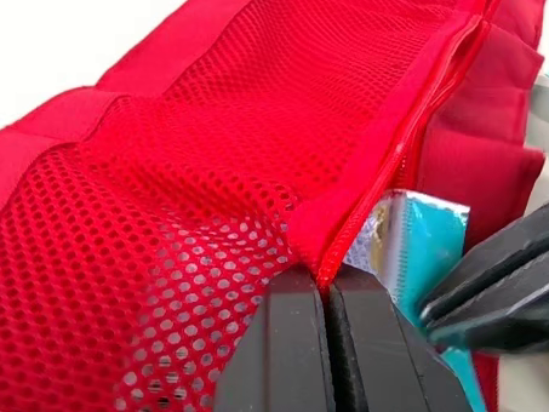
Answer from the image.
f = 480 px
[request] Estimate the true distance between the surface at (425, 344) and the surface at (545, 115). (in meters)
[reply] 0.194 m
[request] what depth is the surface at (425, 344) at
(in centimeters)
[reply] 6.6 cm
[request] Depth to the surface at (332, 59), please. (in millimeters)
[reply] 175 mm
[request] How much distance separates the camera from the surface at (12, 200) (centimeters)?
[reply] 12.6 cm
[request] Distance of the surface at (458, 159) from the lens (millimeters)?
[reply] 161 mm
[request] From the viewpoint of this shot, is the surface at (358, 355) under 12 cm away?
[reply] Yes
